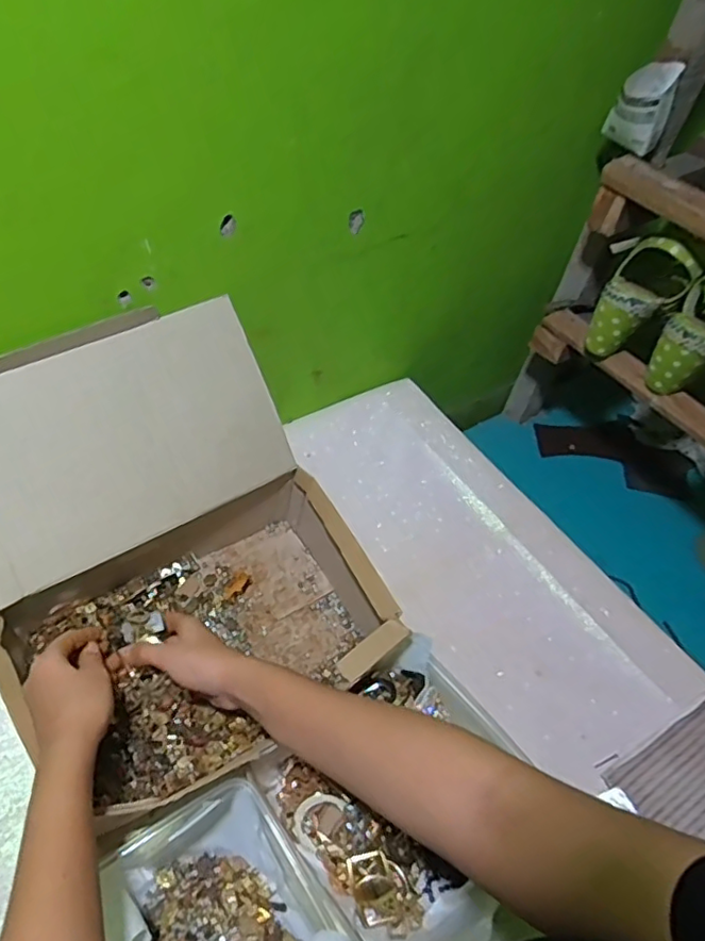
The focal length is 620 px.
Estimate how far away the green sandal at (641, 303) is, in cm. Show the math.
Edge pixels: (584, 347), (693, 255)
Physical size ~ 16.6 cm
Size in the image = sqrt((693 - 584)**2 + (347 - 255)**2) = 143 px
Distance from the camera = focal length * physical size / size in the image = 620 * 16.6 / 143 = 72.0 cm
